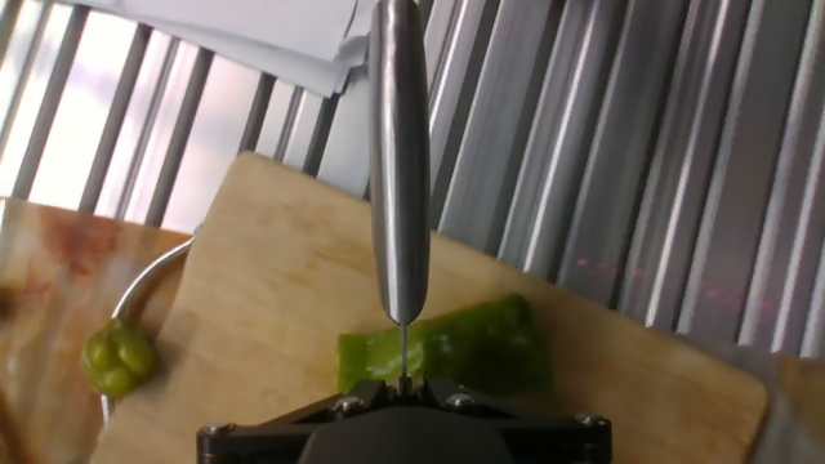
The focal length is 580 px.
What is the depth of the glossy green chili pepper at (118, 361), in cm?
31.2
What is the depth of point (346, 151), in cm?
35.4
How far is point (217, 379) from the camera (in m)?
0.326
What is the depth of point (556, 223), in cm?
35.7
